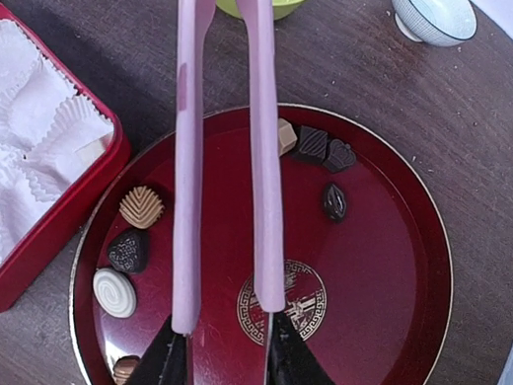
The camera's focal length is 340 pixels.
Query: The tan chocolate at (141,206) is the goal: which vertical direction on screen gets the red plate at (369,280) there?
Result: up
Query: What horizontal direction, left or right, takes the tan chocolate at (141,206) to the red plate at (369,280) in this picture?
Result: right
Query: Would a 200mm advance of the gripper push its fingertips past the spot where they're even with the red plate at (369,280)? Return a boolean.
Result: true
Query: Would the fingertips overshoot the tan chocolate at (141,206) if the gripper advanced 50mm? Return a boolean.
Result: false
